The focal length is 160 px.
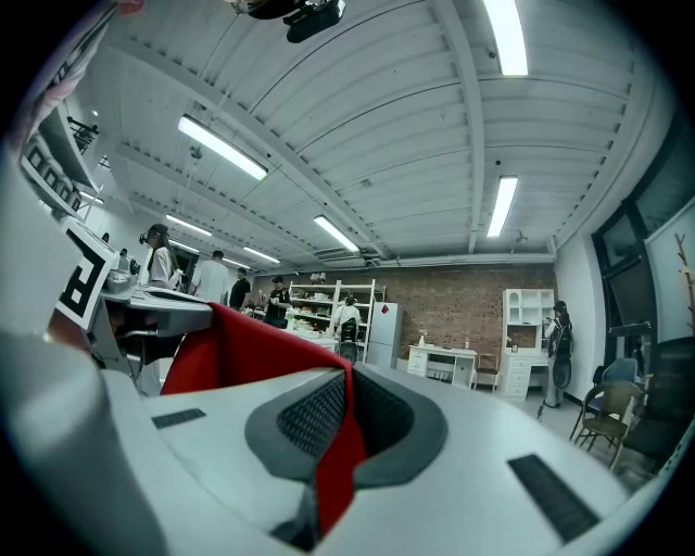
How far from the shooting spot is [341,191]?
2.42 meters

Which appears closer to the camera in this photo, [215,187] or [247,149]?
[247,149]

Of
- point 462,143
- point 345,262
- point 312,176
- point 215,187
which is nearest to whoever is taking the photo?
point 462,143

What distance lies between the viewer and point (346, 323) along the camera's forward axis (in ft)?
8.69

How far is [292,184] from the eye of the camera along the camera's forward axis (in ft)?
7.64

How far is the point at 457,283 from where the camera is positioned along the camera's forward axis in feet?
10.59

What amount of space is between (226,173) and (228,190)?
1.668 feet

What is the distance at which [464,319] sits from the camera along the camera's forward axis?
297.6cm

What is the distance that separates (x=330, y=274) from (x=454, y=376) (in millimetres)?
4313

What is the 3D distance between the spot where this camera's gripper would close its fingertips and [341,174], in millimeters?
2490

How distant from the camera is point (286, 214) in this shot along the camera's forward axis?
318.3cm

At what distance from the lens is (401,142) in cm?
147.9

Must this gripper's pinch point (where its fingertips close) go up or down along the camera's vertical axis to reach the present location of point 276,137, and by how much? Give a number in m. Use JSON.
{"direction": "up", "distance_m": 1.768}

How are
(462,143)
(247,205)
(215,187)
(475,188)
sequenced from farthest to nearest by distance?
(247,205) > (215,187) > (475,188) > (462,143)

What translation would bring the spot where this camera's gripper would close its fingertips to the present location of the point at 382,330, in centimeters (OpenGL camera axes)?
(73.8, -105.0, -317.6)

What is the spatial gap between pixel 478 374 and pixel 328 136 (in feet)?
15.11

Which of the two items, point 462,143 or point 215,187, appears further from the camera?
point 215,187

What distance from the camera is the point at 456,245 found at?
10.618ft

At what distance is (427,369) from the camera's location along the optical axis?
300.3 centimetres

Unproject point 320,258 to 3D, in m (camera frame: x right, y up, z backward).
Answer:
(-0.775, 0.545, -4.658)

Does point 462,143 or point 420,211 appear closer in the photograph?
point 462,143

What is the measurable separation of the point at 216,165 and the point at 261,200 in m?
1.03

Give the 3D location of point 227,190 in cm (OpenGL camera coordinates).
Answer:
(-230.9, 168.0, -250.7)

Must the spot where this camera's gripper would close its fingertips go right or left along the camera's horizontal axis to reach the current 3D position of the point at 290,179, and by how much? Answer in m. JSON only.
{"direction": "left", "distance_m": 0.883}

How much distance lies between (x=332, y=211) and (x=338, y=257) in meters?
1.67

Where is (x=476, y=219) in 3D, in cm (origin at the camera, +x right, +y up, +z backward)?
(200.1, 90.5, -208.9)

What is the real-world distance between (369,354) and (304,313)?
2303 mm
